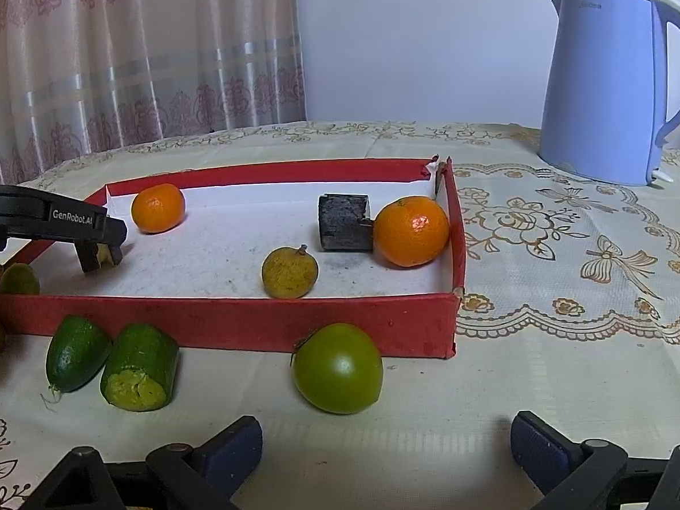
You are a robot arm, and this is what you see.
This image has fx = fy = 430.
<question>I'm about to grab the green fruit @ (338, 371). How wide is it? A rough figure will do.</question>
<answer>roughly 35 millimetres</answer>
<question>Which is at a greater distance from the camera, the blue kettle or the cloth @ (649, 319)?</question>
<answer>the blue kettle</answer>
